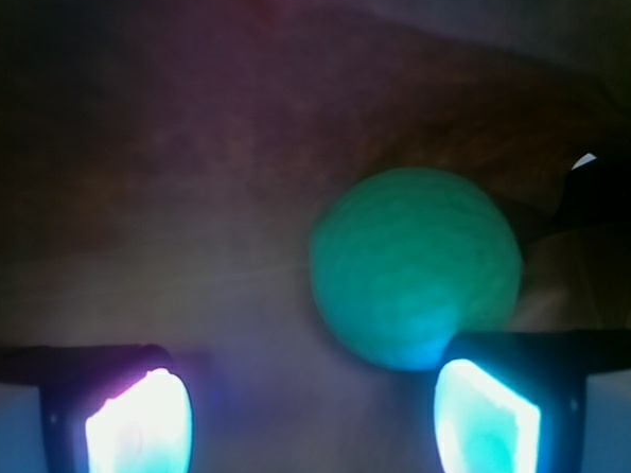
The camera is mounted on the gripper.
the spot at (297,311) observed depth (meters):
0.08
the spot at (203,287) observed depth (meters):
0.08
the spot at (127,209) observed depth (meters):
0.08
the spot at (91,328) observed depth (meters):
0.08
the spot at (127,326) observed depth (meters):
0.08
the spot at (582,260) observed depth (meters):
0.09
